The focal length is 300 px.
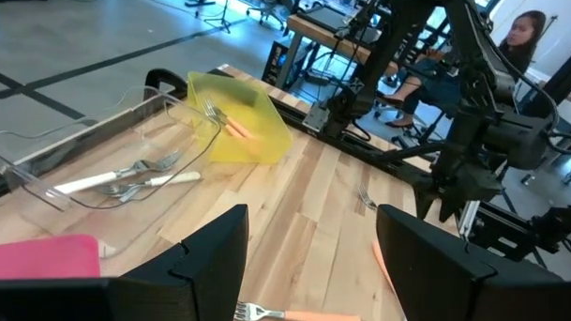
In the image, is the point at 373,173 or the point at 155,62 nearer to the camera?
the point at 373,173

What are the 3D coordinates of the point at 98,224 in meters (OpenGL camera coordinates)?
(-0.252, -0.087, -0.405)

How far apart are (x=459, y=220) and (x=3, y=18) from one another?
129.57 inches

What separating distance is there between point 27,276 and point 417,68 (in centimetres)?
239.1

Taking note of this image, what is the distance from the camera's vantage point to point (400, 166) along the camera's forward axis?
81.1cm

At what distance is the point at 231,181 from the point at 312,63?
8.902 feet

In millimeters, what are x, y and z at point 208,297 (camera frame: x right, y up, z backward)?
(-17, -30, -66)

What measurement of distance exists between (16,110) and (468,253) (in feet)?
7.310

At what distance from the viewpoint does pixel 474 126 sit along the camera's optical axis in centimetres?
48.1

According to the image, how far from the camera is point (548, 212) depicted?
0.760 m

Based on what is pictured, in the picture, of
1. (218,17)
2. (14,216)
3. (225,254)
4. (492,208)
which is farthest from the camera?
(218,17)

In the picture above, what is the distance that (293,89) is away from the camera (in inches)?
115.19

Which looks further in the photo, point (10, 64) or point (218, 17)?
point (218, 17)

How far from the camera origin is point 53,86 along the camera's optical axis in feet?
6.307

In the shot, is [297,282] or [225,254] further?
[297,282]

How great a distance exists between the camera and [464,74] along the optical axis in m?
0.490

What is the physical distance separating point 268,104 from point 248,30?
12.911 feet

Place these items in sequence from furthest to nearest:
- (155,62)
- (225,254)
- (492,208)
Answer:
(155,62)
(492,208)
(225,254)

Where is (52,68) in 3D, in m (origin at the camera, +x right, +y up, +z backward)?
(-1.605, 0.635, -2.072)

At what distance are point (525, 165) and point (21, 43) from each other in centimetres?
295.1

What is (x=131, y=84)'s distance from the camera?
2266mm

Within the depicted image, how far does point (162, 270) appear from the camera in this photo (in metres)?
0.060

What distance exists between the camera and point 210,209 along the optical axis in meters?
0.495
